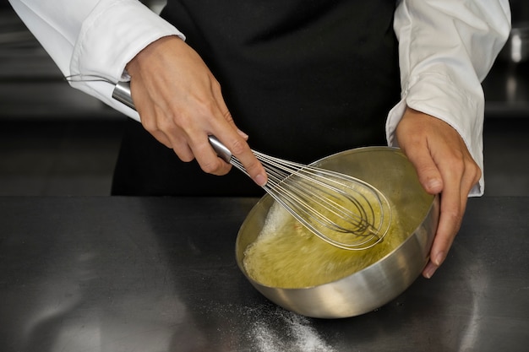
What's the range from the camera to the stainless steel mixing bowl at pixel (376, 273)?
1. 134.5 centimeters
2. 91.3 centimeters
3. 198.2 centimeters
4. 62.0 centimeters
2. 91.3 centimeters
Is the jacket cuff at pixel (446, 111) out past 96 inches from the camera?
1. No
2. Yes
1. No
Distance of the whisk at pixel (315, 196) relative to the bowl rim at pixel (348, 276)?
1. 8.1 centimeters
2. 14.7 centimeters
2. 14.7 centimeters
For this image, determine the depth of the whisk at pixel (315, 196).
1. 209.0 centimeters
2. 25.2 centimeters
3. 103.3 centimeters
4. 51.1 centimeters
3. 103.3 centimeters
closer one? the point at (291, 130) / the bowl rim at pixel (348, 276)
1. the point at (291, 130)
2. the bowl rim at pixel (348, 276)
2. the bowl rim at pixel (348, 276)
